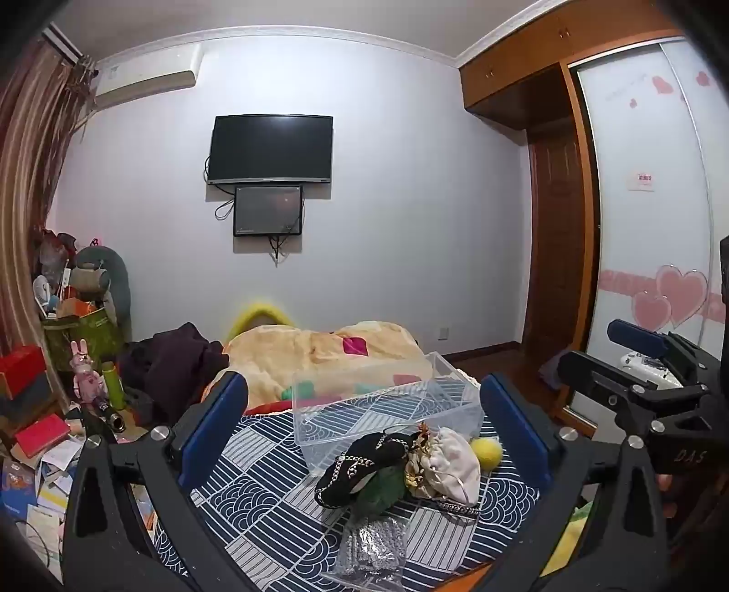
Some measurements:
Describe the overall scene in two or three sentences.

A bedroom with pale walls has a clear plastic container and several small items, including a dark pouch, a whitish drawstring bag and a yellow ball, on a blue and white patterned cover. Behind them is a beige blanket, with two dark screens mounted on the wall and an air conditioner near the ceiling. Cluttered belongings fill the left side, and a wardrobe with sliding doors stands on the right.

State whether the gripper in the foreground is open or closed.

It is open.

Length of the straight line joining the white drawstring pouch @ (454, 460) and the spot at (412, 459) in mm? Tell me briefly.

Somewhere around 48 mm.

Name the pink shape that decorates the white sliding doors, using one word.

Hearts

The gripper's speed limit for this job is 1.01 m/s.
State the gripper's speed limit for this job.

The gripper's speed limit is 1.01 m/s.

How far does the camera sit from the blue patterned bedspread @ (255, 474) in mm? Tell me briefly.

Depth: 299 mm.

